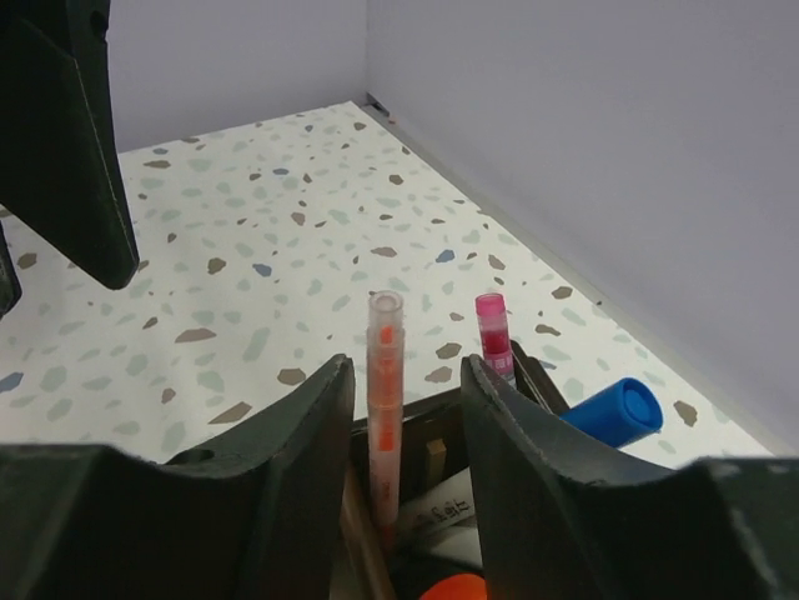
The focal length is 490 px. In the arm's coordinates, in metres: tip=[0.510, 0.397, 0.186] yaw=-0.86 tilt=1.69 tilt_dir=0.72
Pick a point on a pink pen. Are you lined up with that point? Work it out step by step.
Pink pen: pixel (496, 330)
Spot straight below the gripper: (399, 416)
Offset right in the image ≈ 0.029 m
Offset up in the image ≈ 0.014 m
Image right, in the arm's axes = (cos(yaw), sin(yaw)) = (cos(-0.86), sin(-0.86)) = (0.652, -0.758)
Image up, in the arm's axes = (-sin(yaw), cos(yaw)) = (0.758, 0.652)
Move = offset right × image right + offset up × image up = 0.029 × (0.652, -0.758) + 0.014 × (0.758, 0.652) = (0.030, -0.013) m
New position = tip + move = (0.510, 0.397) + (0.030, -0.013) = (0.540, 0.384) m
Length of the move = √(0.030² + (-0.013)²) = 0.033 m
Lined up (within 0.02 m)? 0.033 ≥ 0.02, so no
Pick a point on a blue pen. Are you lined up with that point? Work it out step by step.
Blue pen: pixel (612, 410)
Spot straight below the gripper: (399, 416)
Offset right in the image ≈ 0.052 m
Offset up in the image ≈ -0.024 m
Image right, in the arm's axes = (cos(yaw), sin(yaw)) = (cos(-0.86), sin(-0.86)) = (0.652, -0.758)
Image up, in the arm's axes = (-sin(yaw), cos(yaw)) = (0.758, 0.652)
Move = offset right × image right + offset up × image up = 0.052 × (0.652, -0.758) + (-0.024) × (0.758, 0.652) = (0.016, -0.055) m
New position = tip + move = (0.510, 0.397) + (0.016, -0.055) = (0.526, 0.342) m
Length of the move = √(0.016² + (-0.055)²) = 0.057 m
Lined up (within 0.02 m)? 0.057 ≥ 0.02, so no
